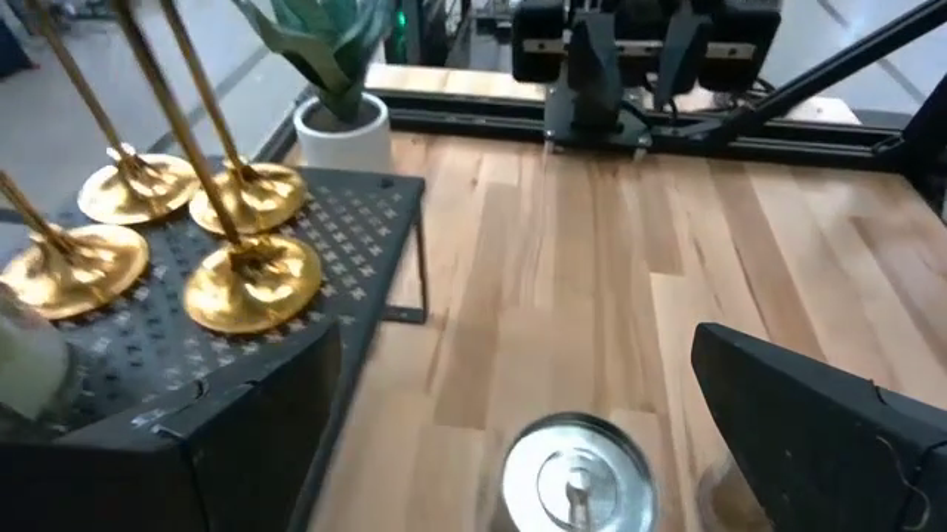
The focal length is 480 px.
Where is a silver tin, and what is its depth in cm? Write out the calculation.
Position in the image: (577, 481)
Opposite edges: (502, 472), (650, 472)
Size in the image = 650 - 502 = 148 px
True size ≈ 7.2 cm
Depth = focal length × true size / size in the image = 480 × 7.2 / 148 = 23.4 cm
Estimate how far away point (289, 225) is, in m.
0.278
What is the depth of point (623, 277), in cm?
43.9
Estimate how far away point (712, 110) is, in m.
0.608
